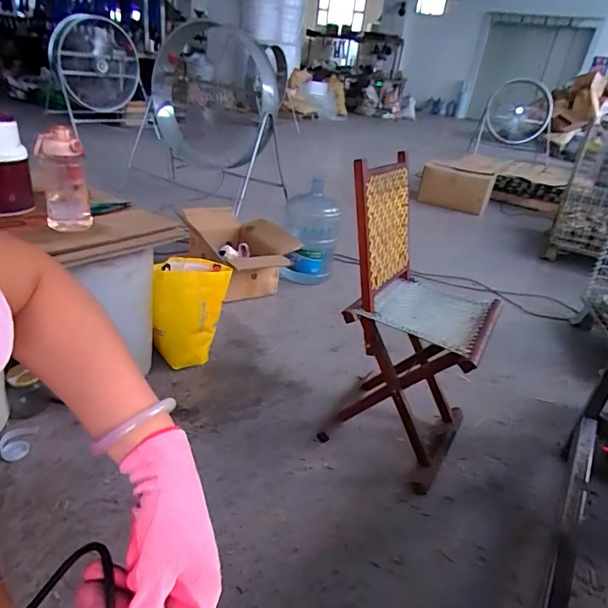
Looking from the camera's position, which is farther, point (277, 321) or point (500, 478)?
point (277, 321)

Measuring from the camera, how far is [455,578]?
94.3 cm

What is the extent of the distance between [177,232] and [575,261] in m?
2.25

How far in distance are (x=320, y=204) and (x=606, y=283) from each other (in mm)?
1294

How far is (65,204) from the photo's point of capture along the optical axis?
3.461 feet

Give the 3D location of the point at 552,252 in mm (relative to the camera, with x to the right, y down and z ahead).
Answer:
(1426, -298, 2565)

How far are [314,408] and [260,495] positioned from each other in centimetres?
32.7

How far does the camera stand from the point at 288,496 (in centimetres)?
106.9

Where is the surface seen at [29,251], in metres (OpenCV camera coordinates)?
(-0.214, -0.041, 0.347)

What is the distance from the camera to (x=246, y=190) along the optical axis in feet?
9.42

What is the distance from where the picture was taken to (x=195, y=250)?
6.294 feet

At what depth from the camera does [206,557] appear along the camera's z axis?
29.9 centimetres

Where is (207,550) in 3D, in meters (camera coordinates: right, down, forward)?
(-0.065, 0.167, 0.301)

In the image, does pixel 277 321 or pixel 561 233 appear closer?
pixel 277 321

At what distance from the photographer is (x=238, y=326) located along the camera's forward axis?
1.69 metres

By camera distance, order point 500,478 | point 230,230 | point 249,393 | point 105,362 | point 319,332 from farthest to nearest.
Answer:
point 230,230, point 319,332, point 249,393, point 500,478, point 105,362

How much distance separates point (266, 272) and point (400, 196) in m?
0.80

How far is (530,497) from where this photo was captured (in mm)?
1135

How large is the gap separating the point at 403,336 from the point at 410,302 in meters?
0.43

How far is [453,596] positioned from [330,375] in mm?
778

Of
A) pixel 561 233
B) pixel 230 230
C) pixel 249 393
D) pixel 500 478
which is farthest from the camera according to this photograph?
pixel 561 233

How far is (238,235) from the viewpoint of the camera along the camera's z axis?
206.2cm
